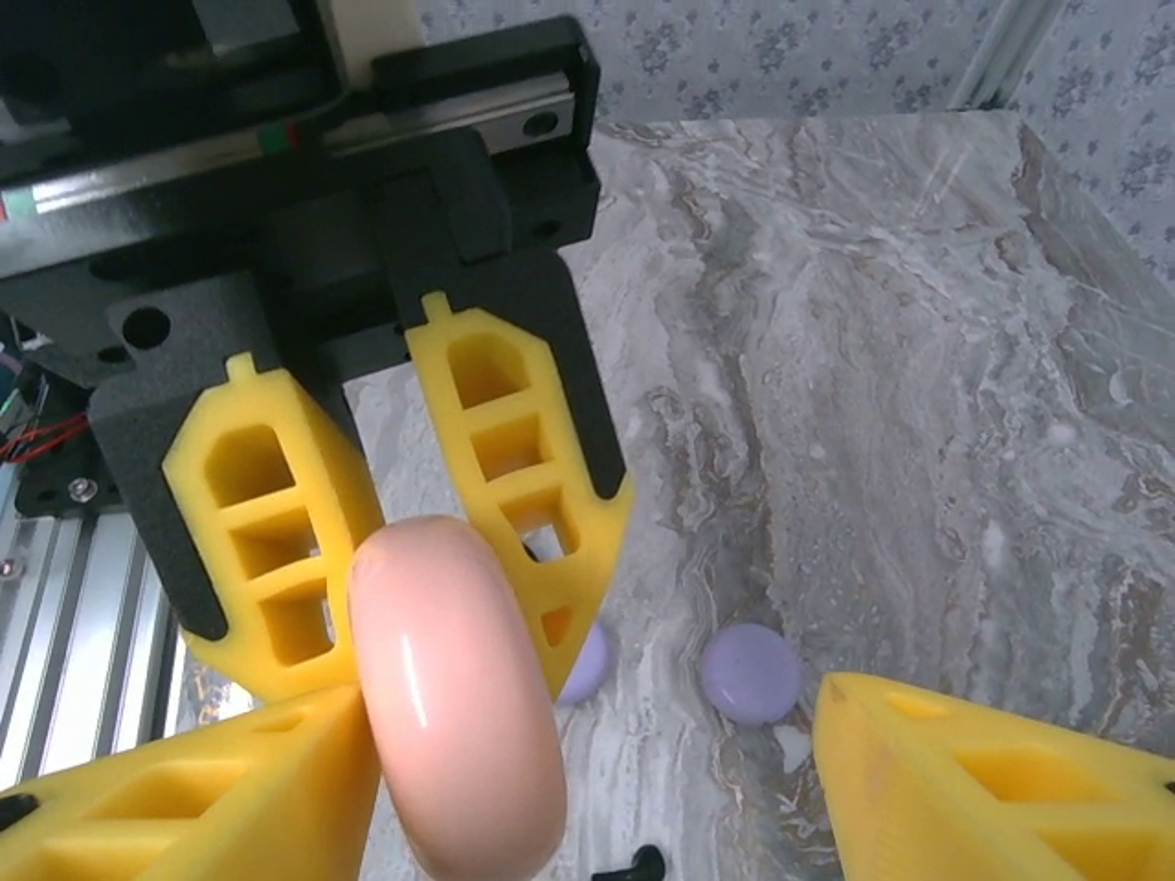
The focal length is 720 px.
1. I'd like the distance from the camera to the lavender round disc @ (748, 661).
35.2 centimeters
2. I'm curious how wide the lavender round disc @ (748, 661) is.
4.8 centimeters
